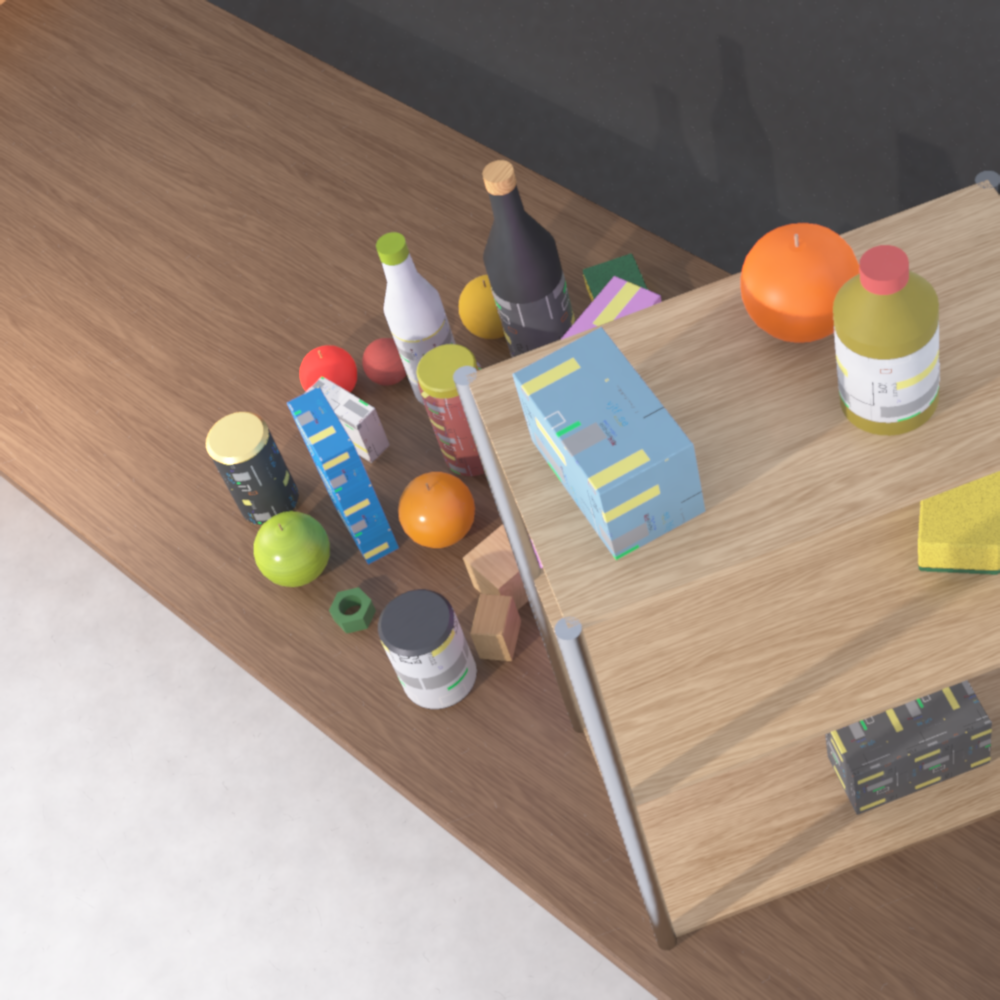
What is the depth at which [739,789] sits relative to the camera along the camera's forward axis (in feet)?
5.515

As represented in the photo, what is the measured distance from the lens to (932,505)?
145.6 centimetres

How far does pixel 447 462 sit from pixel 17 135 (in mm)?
866

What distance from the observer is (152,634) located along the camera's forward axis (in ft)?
8.925

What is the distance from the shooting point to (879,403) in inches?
47.36

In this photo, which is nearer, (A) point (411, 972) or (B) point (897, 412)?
(B) point (897, 412)

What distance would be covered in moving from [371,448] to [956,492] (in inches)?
28.42

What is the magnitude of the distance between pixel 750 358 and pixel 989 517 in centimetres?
27.9

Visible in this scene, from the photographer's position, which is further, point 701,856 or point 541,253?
point 541,253

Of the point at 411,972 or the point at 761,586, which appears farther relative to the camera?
the point at 411,972

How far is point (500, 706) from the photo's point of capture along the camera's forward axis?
1.788 m

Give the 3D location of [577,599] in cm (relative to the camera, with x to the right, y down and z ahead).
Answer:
(5.1, 6.5, 120.3)

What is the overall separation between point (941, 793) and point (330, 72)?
1.253 metres

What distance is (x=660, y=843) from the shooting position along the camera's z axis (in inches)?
65.57

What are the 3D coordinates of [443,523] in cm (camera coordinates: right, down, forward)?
(-5.7, 2.4, 185.8)

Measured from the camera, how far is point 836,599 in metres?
1.470

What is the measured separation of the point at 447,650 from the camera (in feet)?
5.670
